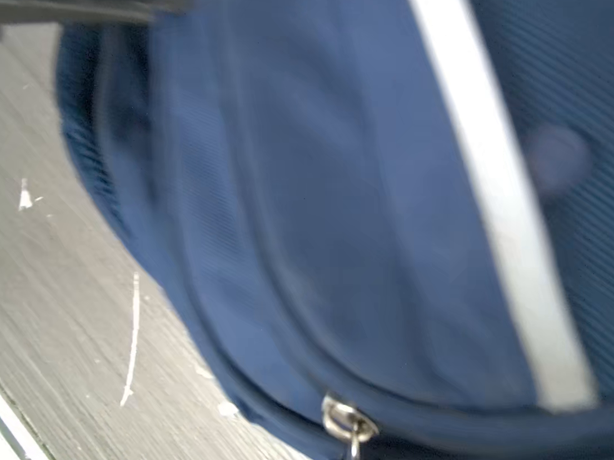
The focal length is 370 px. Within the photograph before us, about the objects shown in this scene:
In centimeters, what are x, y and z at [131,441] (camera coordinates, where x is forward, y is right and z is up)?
(24.9, -11.0, -12.8)

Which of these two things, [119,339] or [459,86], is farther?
[119,339]

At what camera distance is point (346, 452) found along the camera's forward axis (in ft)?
0.282

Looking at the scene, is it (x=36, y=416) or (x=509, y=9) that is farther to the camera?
(x=36, y=416)

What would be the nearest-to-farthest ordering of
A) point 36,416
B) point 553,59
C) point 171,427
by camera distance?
1. point 553,59
2. point 171,427
3. point 36,416

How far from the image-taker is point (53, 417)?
0.272m

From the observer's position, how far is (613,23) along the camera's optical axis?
7.0 centimetres

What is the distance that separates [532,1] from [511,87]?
0.018 metres

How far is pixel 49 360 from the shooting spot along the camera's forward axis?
275mm

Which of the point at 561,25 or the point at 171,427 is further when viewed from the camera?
the point at 171,427

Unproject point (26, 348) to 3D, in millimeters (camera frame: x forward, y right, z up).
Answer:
(282, -189, -78)

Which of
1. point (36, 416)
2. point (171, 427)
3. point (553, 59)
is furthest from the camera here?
point (36, 416)

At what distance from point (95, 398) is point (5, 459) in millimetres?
88

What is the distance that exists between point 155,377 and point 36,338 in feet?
0.312

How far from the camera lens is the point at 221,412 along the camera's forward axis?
22.8 cm

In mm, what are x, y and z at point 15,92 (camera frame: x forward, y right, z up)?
(296, -194, 86)

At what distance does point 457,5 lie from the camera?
7.8 centimetres

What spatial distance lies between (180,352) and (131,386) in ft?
0.137

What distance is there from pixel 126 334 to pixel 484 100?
250 mm

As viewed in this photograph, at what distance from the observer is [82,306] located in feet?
0.878

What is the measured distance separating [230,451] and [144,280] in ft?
0.370

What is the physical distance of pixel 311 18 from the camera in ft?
0.303

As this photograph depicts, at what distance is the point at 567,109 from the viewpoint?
0.069 m
